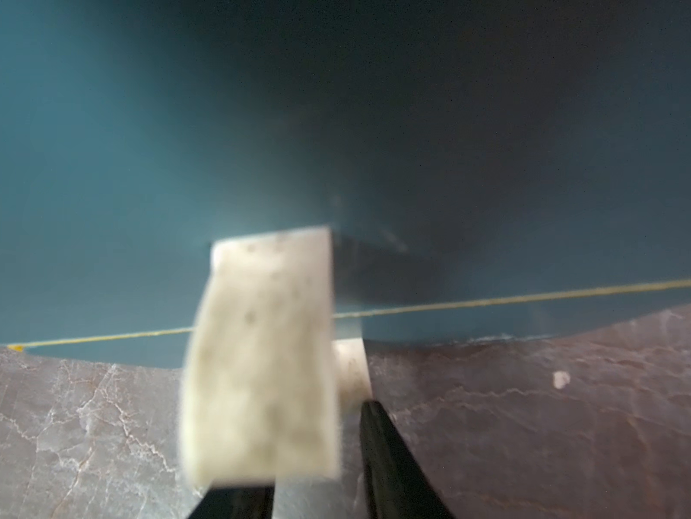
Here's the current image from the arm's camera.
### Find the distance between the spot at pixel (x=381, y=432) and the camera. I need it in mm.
~83mm

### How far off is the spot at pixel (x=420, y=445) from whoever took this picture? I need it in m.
~0.124m

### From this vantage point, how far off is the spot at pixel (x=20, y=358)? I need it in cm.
~15.1cm

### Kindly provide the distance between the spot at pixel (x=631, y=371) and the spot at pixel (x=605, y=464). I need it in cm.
~3.5cm

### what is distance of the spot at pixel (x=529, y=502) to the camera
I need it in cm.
~11.6cm

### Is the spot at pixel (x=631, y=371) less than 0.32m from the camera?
Yes

